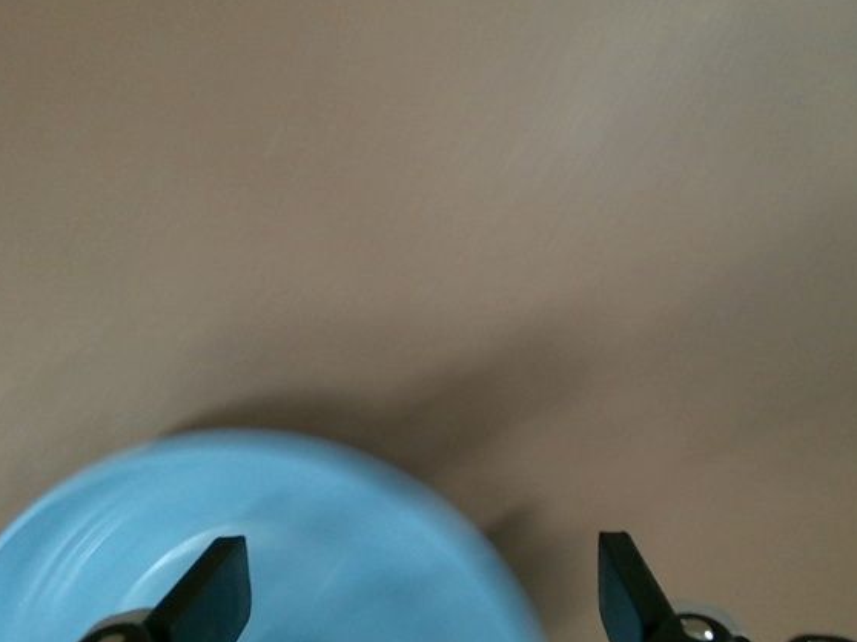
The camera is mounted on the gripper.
Query: need to line the fingers up with the blue plate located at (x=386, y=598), which way, left or right?
Result: Left.
Query: Tell me the distance from the viewpoint to the blue plate. No need to be exact.
Result: 8 inches.
